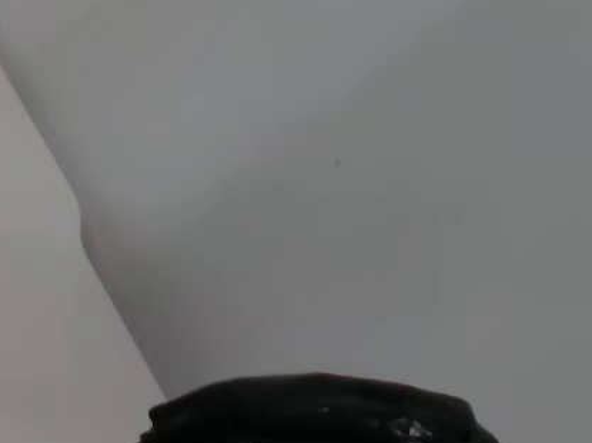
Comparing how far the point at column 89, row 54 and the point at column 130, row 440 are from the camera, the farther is the point at column 89, row 54.
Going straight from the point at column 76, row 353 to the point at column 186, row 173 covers 14.5 centimeters.
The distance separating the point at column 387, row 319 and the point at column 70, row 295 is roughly 17.6 centimeters.
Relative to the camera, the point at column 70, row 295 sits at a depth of 48.8 centimeters.
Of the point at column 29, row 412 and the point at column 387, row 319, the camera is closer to the point at column 29, row 412.
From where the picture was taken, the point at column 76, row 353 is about 45.6 centimeters away.
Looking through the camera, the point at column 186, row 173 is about 55.2 centimeters away.
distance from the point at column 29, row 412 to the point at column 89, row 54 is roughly 28.6 centimeters
